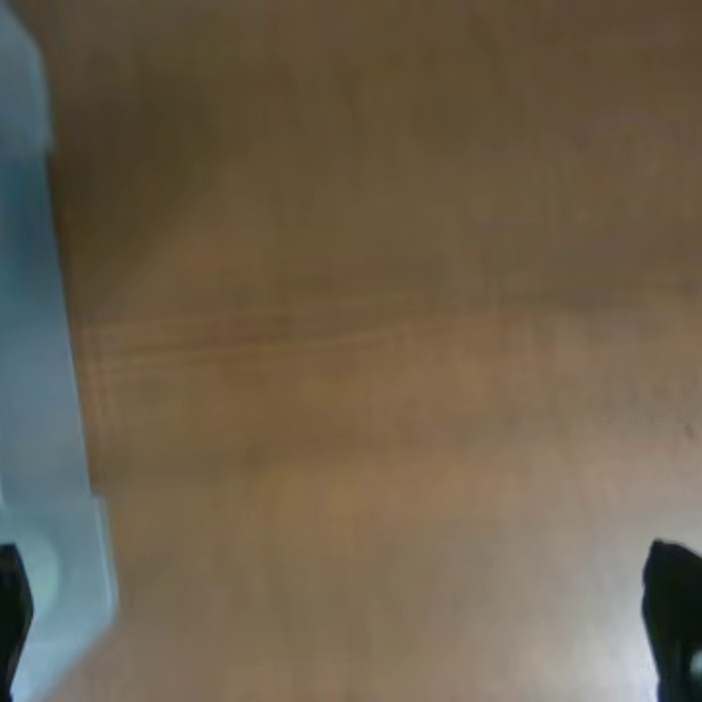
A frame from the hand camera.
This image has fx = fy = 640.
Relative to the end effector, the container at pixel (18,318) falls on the left.
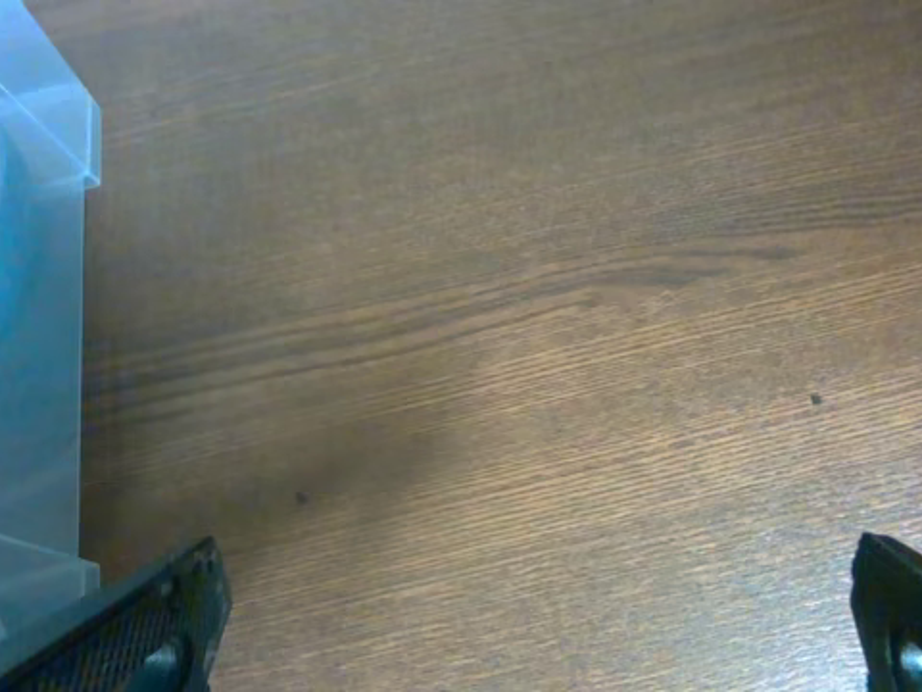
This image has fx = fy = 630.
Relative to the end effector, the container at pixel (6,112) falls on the left.
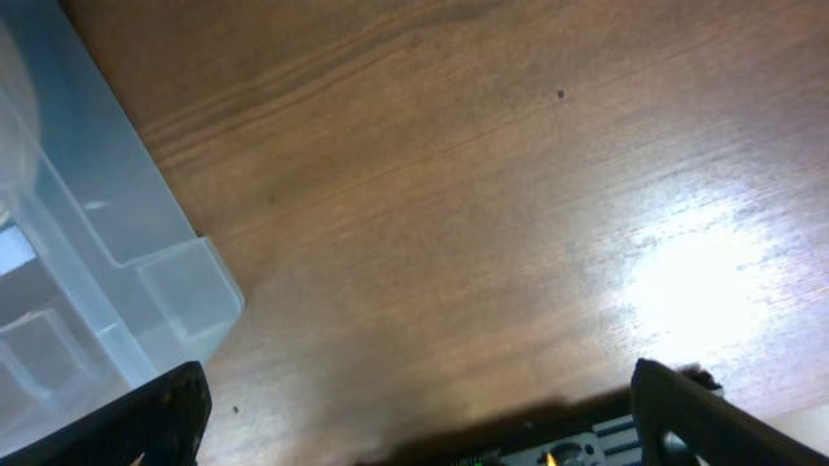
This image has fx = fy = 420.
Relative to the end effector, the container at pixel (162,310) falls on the left.
